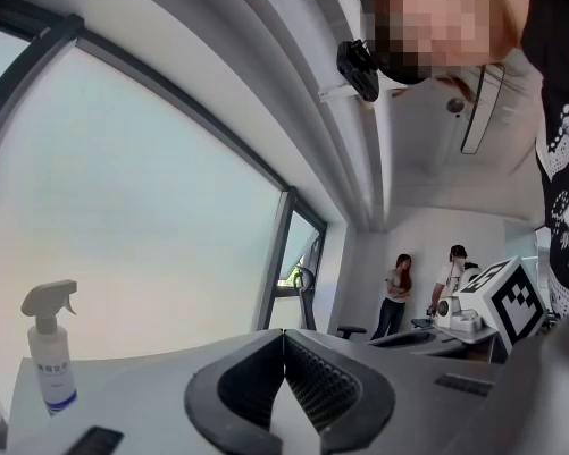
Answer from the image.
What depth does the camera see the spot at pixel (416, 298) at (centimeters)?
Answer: about 203.9cm
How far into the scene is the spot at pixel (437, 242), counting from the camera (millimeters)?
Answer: about 2127mm
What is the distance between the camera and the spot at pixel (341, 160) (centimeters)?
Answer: about 135.5cm
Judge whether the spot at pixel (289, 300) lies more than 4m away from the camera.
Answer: no
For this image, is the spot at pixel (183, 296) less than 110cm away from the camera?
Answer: yes
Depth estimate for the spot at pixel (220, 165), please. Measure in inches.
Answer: about 38.4in
